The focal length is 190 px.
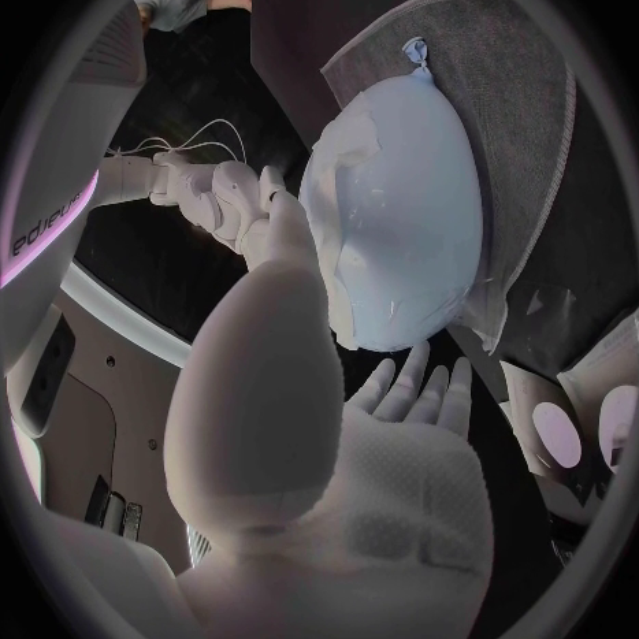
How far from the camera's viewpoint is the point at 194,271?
43.95 inches

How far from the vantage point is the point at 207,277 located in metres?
1.17

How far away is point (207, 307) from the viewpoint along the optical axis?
1338 mm

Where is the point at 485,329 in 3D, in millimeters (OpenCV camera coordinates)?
(223, 11, 192)

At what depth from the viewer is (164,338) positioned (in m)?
1.30

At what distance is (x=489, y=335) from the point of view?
186 mm

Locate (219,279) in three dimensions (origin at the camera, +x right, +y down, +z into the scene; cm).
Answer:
(-71.2, -22.4, 121.4)

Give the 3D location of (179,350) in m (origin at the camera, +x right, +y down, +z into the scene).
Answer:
(-1.248, 0.227, 1.397)

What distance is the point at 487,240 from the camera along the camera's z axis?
0.388ft

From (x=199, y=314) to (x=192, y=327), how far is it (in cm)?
18.0

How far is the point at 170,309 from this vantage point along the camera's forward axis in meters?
1.25

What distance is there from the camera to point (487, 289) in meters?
0.15

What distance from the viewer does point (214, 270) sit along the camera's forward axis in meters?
1.16
